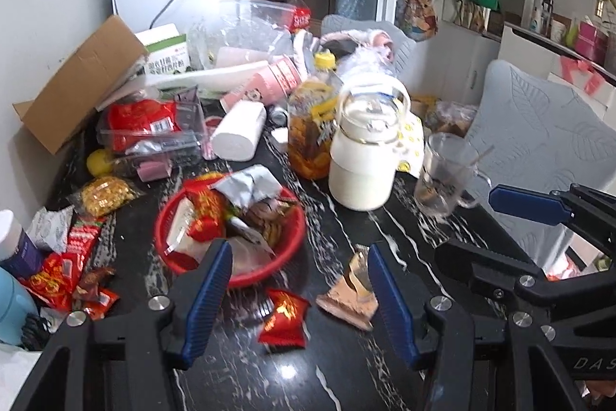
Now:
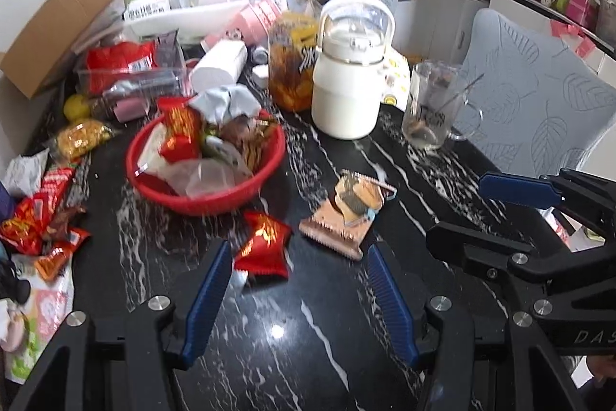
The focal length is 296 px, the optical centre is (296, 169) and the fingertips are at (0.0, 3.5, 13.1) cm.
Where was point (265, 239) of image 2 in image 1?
[285, 315]
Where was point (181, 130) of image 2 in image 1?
[208, 212]
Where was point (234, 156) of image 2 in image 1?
[258, 238]
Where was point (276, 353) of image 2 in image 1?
out of view
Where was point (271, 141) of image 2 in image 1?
[291, 219]
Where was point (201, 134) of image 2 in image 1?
[226, 214]
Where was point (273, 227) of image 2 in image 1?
[292, 304]
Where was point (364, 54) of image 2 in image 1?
[380, 134]
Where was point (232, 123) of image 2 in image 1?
[256, 205]
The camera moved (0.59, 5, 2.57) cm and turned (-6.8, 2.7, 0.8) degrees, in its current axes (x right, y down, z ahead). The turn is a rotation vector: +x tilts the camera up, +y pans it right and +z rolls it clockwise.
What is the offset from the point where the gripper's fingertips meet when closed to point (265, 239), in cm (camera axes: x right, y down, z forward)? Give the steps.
Match in image 1: (285, 315)
Lens distortion: too large to triangulate
Depth by eye ≈ 25.3 cm
Right of the camera ≈ -2.8 cm
Down from the camera ≈ 6.1 cm
From the fingertips = (right, down, depth) - fingertips = (-2.8, 6.1, 25.3) - (0.0, 3.5, 13.1) = (-2.8, 2.6, 12.2) cm
Between the fingers? no
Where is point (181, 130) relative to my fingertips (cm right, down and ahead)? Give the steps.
Match in image 1: (208, 212)
Lens distortion: too large to triangulate
Depth by eye ≈ 27.4 cm
Right of the camera ≈ -11.3 cm
Down from the camera ≈ -3.9 cm
From the fingertips = (right, down, depth) - fingertips = (-11.3, -3.9, 27.4) - (0.0, 3.5, 13.1) = (-11.3, -7.4, 14.3) cm
Between the fingers? no
